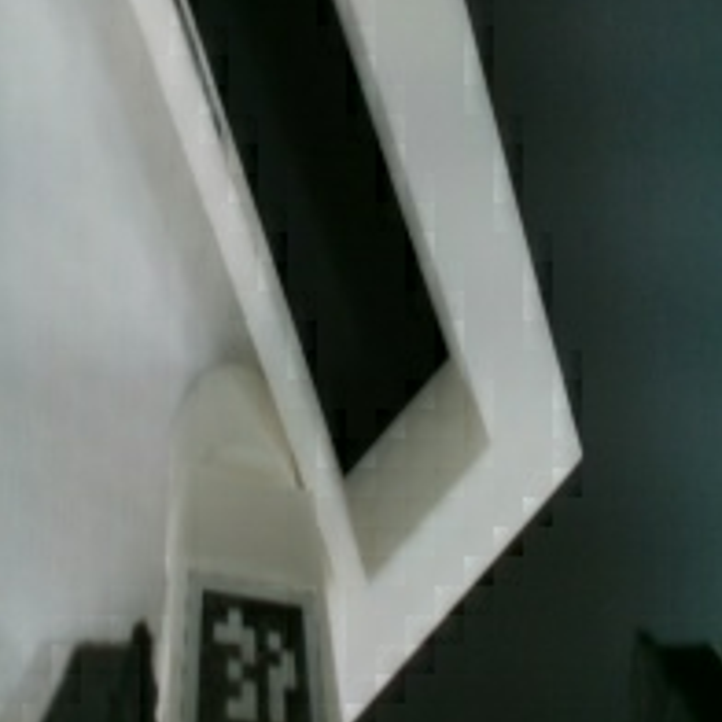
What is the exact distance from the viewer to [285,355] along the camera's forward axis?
0.137 m

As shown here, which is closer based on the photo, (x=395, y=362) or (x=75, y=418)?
(x=75, y=418)

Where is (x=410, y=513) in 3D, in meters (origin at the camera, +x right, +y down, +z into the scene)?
(0.013, 0.023, 0.157)

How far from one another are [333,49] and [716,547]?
7.32 inches

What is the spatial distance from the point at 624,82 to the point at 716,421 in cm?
8.8

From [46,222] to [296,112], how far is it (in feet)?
0.201

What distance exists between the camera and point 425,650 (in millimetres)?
203

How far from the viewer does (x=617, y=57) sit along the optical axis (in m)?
0.166

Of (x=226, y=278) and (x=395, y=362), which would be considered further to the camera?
(x=395, y=362)

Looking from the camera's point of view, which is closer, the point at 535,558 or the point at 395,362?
the point at 395,362

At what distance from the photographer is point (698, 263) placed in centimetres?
19.1

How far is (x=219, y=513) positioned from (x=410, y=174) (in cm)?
5.8

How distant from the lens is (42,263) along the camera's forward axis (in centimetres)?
13.9

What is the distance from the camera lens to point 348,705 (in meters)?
0.161

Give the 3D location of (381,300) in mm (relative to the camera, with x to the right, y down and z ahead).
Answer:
(6, -10, 166)

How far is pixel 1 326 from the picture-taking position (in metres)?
0.141

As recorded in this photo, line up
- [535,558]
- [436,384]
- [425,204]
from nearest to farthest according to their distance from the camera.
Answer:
[425,204]
[436,384]
[535,558]

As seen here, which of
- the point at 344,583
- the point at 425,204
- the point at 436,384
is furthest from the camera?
the point at 436,384

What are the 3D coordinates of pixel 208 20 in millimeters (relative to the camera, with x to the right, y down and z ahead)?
(-36, -45, 136)

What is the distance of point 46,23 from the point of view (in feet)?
0.418

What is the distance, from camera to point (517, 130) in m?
0.164

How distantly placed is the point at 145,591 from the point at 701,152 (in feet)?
0.601

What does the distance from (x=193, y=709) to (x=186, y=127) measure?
7.3 cm
